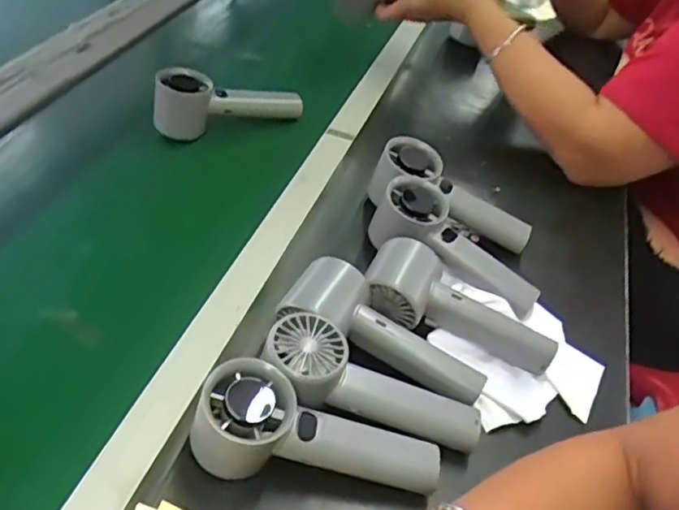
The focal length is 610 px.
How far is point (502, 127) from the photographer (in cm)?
76.4

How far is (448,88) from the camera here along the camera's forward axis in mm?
864

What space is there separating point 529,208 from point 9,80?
61.0cm

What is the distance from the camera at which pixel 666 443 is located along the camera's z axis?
32.8 cm

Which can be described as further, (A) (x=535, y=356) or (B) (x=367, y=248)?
(B) (x=367, y=248)

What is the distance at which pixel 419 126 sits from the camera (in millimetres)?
815

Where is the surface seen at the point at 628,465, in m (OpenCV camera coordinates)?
(0.155, 0.113, 0.329)

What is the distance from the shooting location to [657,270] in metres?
0.79

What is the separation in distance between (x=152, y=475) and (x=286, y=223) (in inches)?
9.64

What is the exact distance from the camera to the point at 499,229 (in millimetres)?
581

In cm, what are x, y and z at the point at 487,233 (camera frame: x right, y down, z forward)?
(14.1, -2.1, 58.4)

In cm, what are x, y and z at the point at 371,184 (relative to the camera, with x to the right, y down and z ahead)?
(3.1, -6.7, 58.4)

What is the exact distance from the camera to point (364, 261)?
1.810 feet

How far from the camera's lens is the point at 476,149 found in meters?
0.82

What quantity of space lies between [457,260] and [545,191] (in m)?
0.27

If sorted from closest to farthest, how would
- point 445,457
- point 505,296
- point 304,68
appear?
point 445,457 → point 505,296 → point 304,68

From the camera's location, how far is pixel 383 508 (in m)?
0.41

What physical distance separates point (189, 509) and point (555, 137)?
1.694 feet

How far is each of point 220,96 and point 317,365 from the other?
35.8cm

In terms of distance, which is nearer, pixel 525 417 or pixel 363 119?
pixel 525 417

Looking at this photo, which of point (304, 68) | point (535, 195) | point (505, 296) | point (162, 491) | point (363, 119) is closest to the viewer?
point (162, 491)

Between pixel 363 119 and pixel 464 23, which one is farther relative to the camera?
pixel 464 23

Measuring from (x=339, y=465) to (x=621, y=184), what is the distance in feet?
1.66
